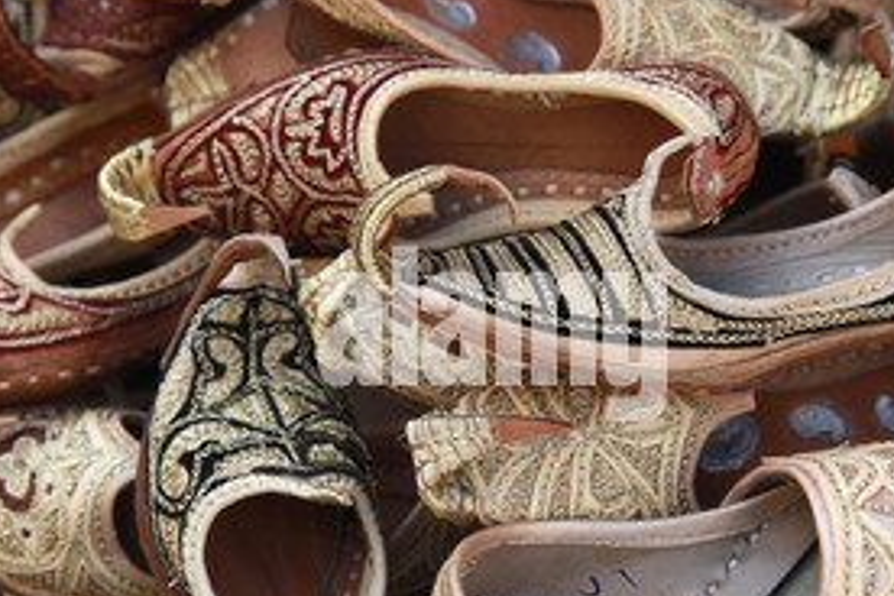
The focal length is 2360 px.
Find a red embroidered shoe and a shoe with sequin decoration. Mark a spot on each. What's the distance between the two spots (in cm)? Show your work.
Red embroidered shoe: pixel (412, 127), depth ≈ 90.9 cm
Shoe with sequin decoration: pixel (283, 555), depth ≈ 89.4 cm
Offset across the image ≈ 17.0 cm
Depth offset = 90.9 - 89.4 = 1.5 cm
Distance = sqrt(offset across the image^2 + depth offset^2) = sqrt(17.0^2 + 1.5^2) = 17.1 cm
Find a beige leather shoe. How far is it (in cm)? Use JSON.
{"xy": [720, 276], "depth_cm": 90.5}
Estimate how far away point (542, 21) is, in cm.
96.9
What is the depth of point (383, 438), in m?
0.93
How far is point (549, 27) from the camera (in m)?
0.97
